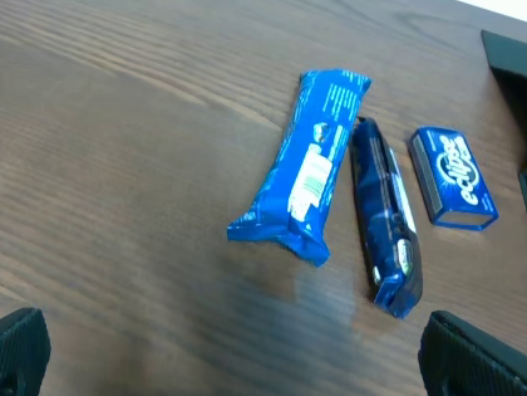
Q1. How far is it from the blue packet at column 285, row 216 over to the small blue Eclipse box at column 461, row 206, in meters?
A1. ~0.13 m.

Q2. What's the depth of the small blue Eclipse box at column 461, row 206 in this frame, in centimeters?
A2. ~27 cm.

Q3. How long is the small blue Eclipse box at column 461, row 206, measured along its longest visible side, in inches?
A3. ~3 in.

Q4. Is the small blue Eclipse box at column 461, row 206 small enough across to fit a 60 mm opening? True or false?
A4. True.

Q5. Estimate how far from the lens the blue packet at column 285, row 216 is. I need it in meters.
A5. ~0.22 m.

